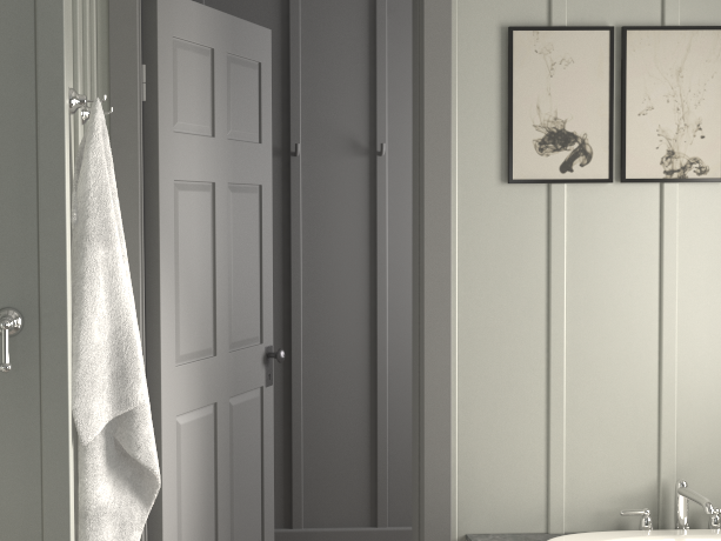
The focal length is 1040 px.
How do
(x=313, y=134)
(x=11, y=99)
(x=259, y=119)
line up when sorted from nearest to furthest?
(x=11, y=99), (x=259, y=119), (x=313, y=134)

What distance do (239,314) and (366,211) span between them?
3.49 ft

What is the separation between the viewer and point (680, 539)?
10.4 feet

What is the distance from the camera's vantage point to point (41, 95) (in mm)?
1947

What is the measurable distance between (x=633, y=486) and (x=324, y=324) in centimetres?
155

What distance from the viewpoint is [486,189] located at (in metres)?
3.18

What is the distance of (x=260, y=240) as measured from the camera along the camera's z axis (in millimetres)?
3733

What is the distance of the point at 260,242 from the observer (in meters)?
3.73

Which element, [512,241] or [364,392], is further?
[364,392]

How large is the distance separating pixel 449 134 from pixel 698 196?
777 mm

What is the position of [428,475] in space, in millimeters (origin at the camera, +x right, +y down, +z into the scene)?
(197, 610, 3170)

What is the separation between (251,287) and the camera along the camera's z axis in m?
3.65

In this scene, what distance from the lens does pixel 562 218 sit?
3215 mm

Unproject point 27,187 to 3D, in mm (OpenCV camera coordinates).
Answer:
(-645, -162, 1956)

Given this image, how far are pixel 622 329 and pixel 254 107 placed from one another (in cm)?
142

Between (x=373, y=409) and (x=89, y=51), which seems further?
(x=373, y=409)

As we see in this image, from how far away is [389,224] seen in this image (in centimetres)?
447

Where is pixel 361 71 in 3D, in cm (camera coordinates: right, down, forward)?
(0, -84, 441)

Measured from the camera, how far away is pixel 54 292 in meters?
1.97

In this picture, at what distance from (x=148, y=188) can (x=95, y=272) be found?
1024mm

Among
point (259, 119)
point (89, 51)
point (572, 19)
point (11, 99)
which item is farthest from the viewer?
point (259, 119)

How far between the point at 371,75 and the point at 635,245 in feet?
5.15

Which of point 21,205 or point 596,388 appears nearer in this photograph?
point 21,205
